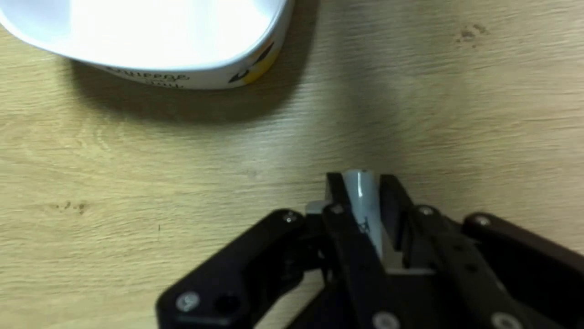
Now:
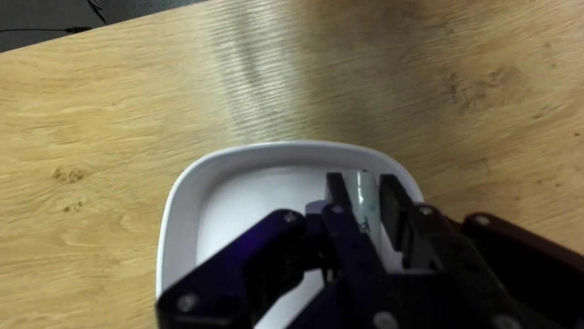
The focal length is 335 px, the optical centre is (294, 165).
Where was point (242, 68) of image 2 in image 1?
out of view
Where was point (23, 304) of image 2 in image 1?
out of view
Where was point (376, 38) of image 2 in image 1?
out of view
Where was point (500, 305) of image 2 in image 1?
on the gripper
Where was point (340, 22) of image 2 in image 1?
out of view
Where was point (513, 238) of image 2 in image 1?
on the gripper
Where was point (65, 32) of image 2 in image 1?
out of view
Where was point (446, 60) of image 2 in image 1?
out of view
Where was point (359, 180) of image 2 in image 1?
moved
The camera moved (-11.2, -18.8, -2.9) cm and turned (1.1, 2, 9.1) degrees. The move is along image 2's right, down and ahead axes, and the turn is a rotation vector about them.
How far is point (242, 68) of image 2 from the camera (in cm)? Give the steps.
In image 1: out of view, so can't triangulate
Estimated depth ≈ 29.2 cm
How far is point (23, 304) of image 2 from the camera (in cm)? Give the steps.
In image 1: out of view, so can't triangulate
Estimated depth ≈ 27.8 cm
